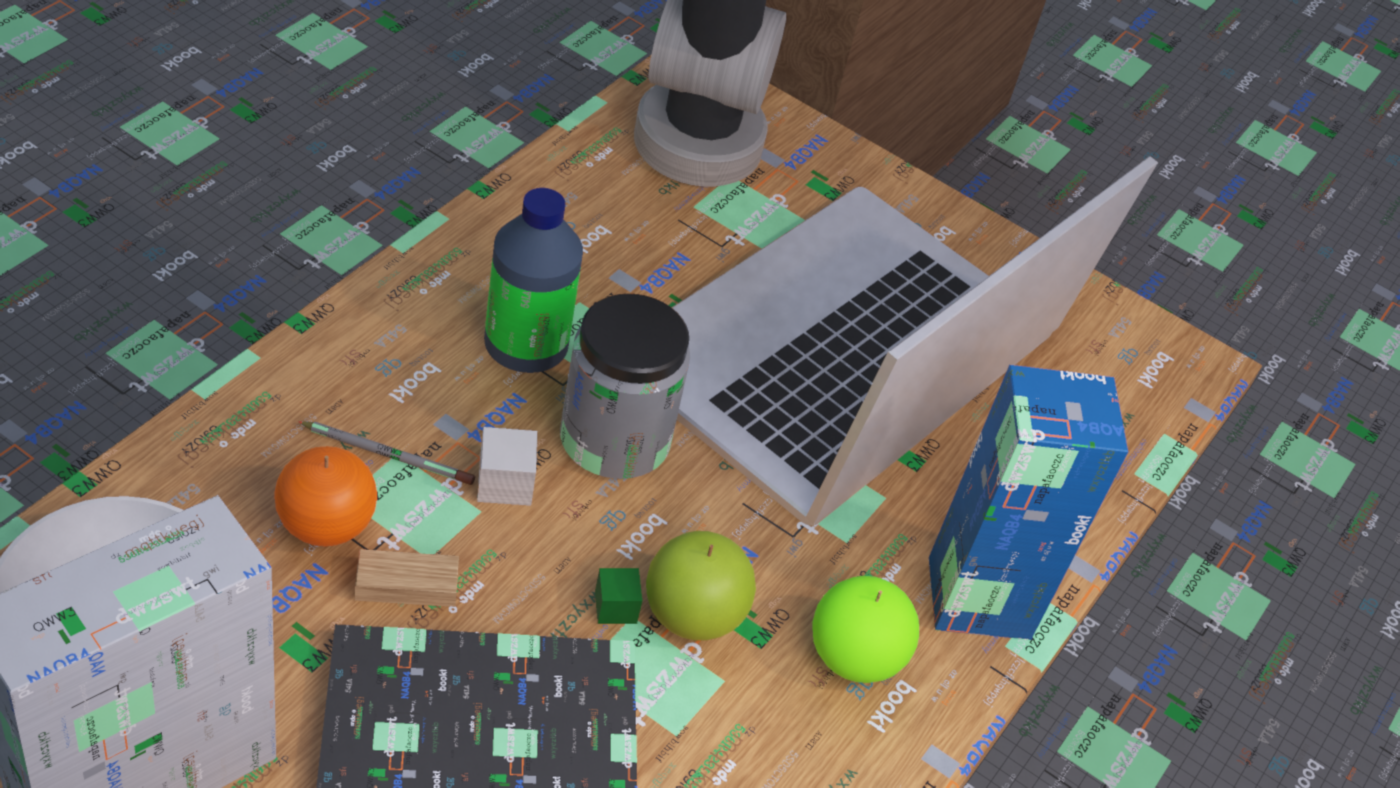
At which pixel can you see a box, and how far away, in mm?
(1025, 501), 1165 mm

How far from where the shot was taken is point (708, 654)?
1229mm

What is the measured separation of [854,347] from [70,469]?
44.64 inches

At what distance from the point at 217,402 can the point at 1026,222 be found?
1.671 m

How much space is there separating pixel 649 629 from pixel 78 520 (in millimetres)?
381

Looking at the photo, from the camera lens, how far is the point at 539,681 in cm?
117.7

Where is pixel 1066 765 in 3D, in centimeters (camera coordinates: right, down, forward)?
(42.2, 42.8, 209.7)

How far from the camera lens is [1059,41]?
3.056 meters

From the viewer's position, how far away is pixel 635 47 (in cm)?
286.2

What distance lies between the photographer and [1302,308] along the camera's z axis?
2.699m

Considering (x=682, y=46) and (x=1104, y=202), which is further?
(x=682, y=46)

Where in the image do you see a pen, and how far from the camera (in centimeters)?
(390,452), 129.2 centimeters

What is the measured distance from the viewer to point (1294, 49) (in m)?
3.152

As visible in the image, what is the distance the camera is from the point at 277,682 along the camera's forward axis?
116.2 cm

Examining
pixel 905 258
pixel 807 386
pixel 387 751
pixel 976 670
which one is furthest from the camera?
pixel 905 258

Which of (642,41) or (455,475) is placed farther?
(642,41)

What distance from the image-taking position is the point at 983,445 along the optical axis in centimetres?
120.2

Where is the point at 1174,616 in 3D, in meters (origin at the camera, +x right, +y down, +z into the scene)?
(0.591, 0.277, 2.269)

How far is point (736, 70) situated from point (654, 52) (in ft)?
0.224
